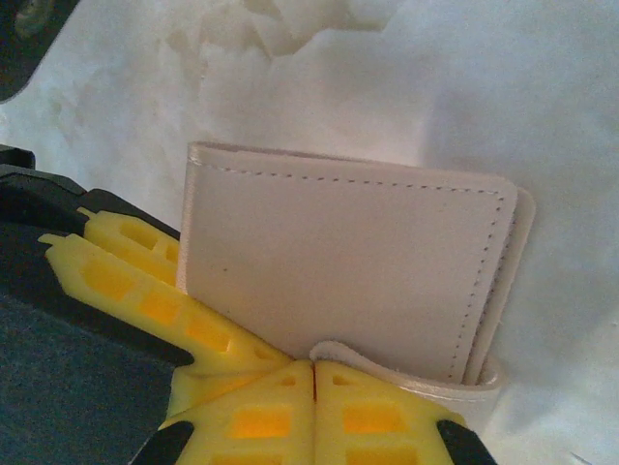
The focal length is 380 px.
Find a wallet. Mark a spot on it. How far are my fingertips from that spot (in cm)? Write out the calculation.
Where the fingertips would meet: at (312, 380), depth ≈ 9.3 cm
Wallet: at (377, 265), depth ≈ 8.4 cm
Ahead = object depth - fingertip depth = 8.4 - 9.3 = -0.9 cm
Right of the fingertips ≈ 1.4 cm
Down from the fingertips ≈ -2.9 cm
Distance = √(ahead² + right² + down²) = √((-0.9)² + 1.4² + (-2.9)²) = 3.3 cm
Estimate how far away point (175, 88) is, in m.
0.136
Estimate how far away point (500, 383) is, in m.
0.094
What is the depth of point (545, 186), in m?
0.082
